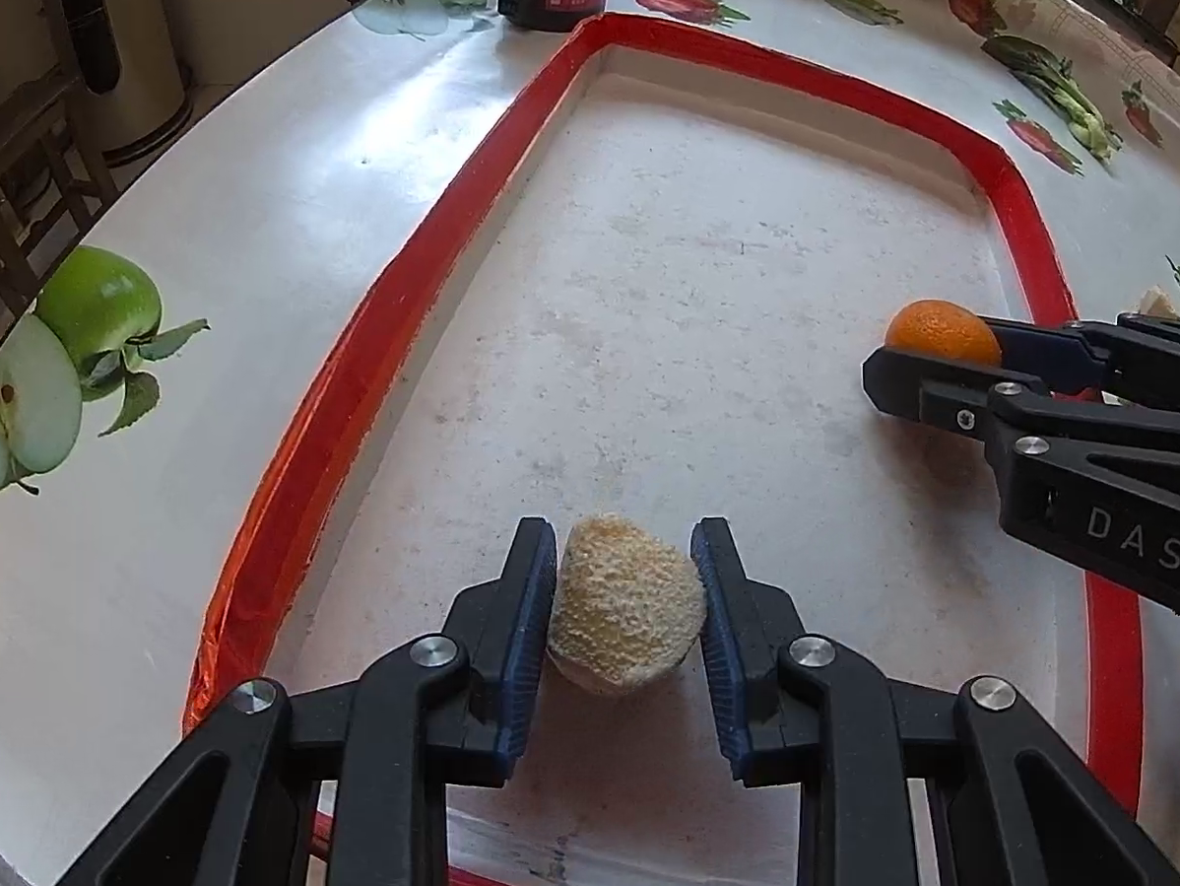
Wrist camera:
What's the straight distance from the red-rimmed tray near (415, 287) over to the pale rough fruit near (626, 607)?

approx 0.092 m

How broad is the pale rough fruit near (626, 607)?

That'd be about 0.026 m.

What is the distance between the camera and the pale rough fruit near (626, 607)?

Its depth is about 0.095 m.

